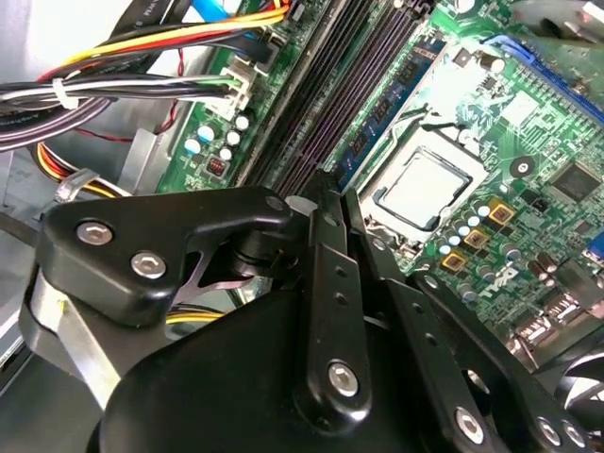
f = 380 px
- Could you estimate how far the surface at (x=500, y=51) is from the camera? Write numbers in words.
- sixteen centimetres
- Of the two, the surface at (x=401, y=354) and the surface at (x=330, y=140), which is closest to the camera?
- the surface at (x=401, y=354)
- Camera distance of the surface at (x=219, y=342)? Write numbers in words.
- seven centimetres
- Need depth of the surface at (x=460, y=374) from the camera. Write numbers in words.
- eight centimetres
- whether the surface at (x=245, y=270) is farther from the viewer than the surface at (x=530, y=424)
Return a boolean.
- true
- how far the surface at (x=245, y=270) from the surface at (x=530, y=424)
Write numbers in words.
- eight centimetres
